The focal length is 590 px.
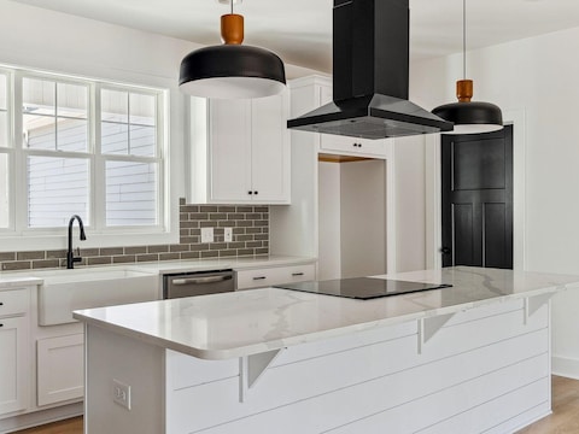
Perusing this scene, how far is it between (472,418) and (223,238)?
8.48 ft

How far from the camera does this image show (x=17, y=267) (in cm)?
382

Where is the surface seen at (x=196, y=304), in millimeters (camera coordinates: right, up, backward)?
(-389, -364, -2429)

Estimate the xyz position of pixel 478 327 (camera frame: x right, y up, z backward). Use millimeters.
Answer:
(1038, -608, -3271)

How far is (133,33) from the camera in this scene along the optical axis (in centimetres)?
440

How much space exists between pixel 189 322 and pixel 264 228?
3346 millimetres

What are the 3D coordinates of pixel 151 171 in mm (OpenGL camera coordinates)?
(-1108, 363, -4665)

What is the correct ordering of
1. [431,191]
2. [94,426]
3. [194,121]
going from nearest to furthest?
[94,426]
[194,121]
[431,191]

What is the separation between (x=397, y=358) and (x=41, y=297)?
2034mm

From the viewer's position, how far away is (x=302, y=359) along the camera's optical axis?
236 cm

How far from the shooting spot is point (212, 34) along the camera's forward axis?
4563 millimetres

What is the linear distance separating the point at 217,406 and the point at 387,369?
954mm

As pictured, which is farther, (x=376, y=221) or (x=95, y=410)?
(x=376, y=221)

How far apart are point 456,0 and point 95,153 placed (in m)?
2.75

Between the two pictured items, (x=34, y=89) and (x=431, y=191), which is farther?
(x=431, y=191)

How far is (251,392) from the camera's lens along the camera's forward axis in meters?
2.19

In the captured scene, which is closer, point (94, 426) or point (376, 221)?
point (94, 426)

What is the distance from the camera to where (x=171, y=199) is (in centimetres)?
466

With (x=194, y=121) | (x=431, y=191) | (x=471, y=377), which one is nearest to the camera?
(x=471, y=377)

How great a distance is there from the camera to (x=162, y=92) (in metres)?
4.66

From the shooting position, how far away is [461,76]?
531 cm

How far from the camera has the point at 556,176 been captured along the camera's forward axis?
474 cm

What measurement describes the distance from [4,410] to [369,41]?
2782mm
